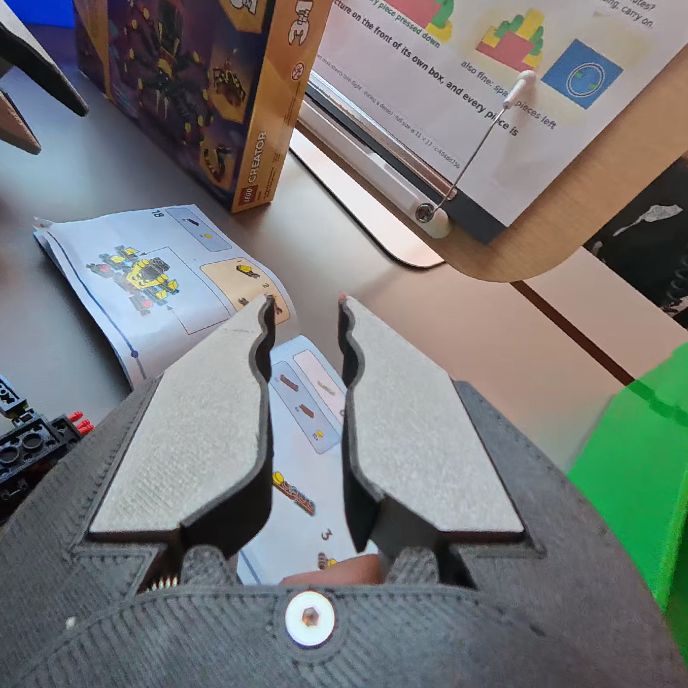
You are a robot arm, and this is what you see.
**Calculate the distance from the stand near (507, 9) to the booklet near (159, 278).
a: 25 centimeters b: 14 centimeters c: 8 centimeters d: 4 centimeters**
a

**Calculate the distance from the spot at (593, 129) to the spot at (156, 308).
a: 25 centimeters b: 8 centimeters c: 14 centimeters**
a

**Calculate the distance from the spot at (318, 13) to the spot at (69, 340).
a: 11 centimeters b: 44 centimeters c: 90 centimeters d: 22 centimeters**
d

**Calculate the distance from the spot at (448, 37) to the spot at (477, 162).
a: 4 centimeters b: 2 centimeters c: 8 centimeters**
c

